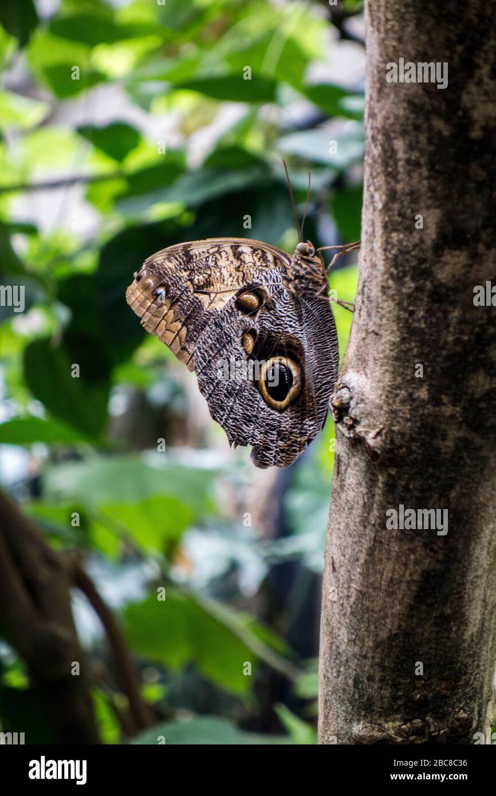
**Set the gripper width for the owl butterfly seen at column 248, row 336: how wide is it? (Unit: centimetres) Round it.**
Approx. 7 centimetres

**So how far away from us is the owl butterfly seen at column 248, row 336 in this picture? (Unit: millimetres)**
Approx. 384 millimetres

